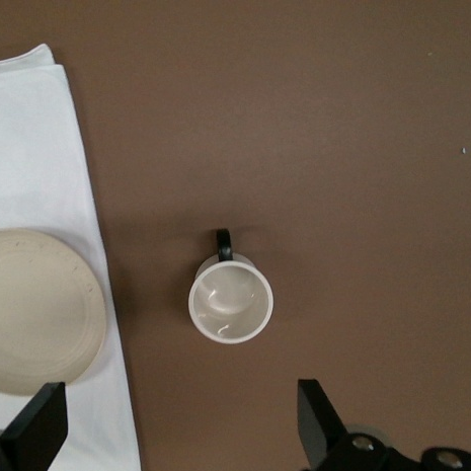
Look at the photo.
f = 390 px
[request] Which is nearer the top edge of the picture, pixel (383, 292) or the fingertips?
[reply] pixel (383, 292)
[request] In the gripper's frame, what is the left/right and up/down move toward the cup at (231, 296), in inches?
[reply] 1.8 in right, 2.0 in down
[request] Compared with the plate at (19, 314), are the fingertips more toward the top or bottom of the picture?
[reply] bottom
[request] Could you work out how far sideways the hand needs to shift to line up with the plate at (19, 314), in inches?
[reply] 9.4 in left
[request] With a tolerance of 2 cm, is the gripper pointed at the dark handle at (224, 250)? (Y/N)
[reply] N
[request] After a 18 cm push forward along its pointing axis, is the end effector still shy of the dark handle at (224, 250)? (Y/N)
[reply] Y
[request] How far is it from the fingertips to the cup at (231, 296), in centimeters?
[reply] roughly 36.6 cm
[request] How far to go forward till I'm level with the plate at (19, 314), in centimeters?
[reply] roughly 35.3 cm
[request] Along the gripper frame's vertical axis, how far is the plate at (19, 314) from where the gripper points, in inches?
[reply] 2.9 in down
